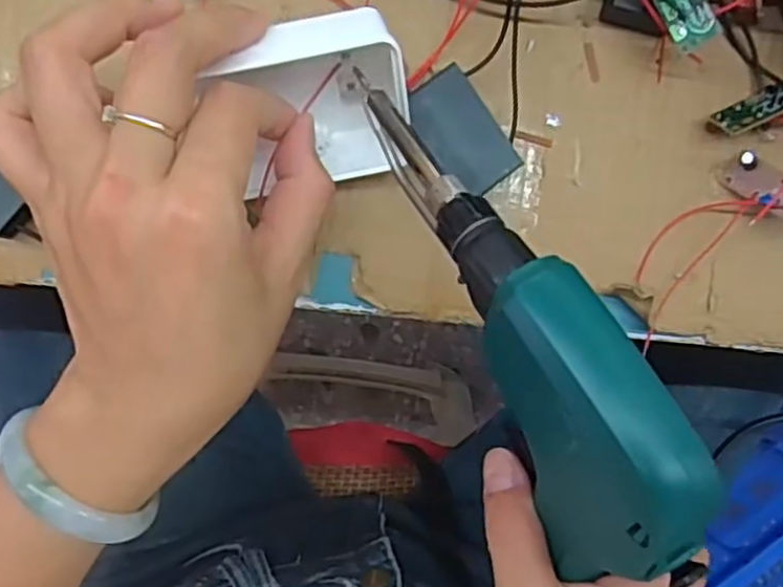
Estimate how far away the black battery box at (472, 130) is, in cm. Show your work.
Endpoints: (424, 81), (496, 185)
Physical size ~ 5.1 cm
Apparent size = sqrt((496 - 424)**2 + (185 - 81)**2) = 126 px
Focal length ~ 750 px
Distance from the camera = focal length * physical size / apparent size = 750 * 5.1 / 126 = 30.4 cm
